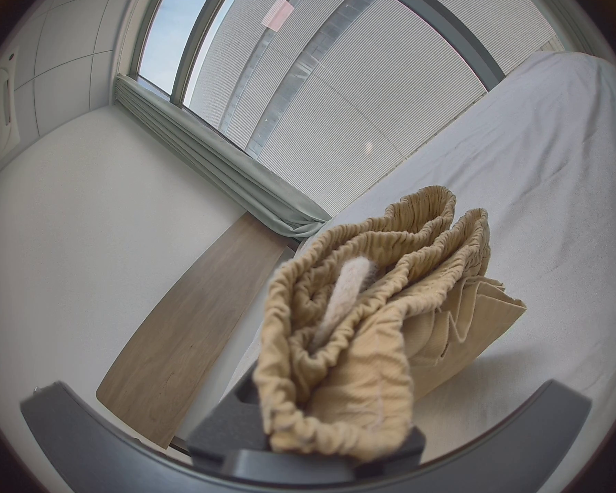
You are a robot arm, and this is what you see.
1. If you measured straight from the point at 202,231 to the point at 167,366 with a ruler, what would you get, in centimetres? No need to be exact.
Straight line: 80 centimetres.
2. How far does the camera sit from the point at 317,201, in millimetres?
Approximately 1217 millimetres.
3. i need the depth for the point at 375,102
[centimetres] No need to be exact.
About 74 centimetres.
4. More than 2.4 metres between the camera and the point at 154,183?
No.
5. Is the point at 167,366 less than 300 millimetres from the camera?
No.
